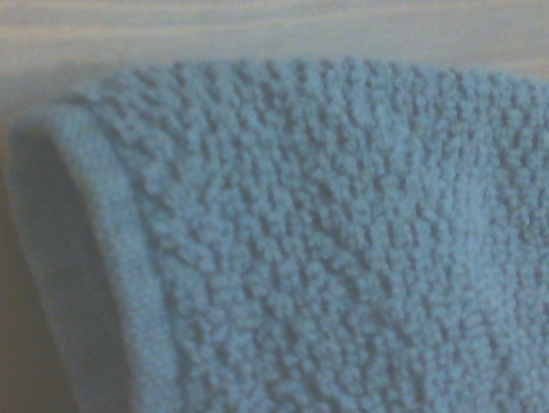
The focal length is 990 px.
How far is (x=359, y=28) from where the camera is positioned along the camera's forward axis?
19.3 cm

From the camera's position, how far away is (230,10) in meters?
0.171

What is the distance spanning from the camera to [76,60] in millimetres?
149

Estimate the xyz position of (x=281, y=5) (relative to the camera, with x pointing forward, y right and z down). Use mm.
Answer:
(180, 1, -36)

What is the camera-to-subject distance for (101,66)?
0.499 feet

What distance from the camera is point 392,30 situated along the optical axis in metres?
0.200

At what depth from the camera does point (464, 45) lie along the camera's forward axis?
0.705ft

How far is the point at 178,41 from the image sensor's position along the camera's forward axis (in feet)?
0.534

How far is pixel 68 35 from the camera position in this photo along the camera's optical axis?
0.149 metres

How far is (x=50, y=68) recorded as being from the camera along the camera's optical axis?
14.6 centimetres
